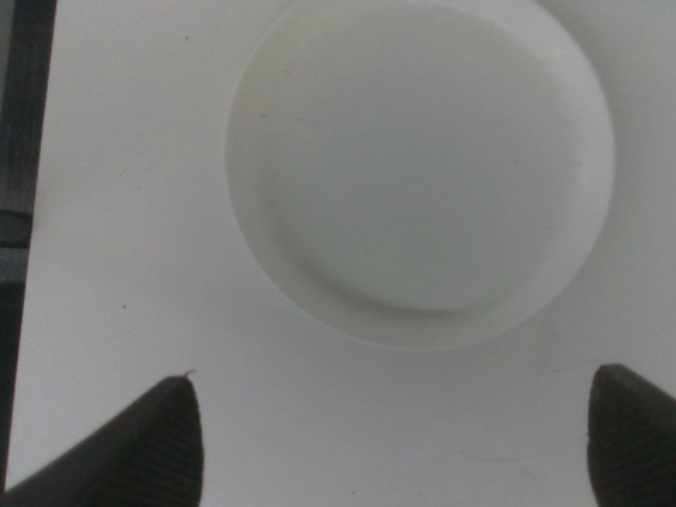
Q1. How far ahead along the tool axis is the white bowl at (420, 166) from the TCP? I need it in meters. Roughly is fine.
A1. 0.21 meters

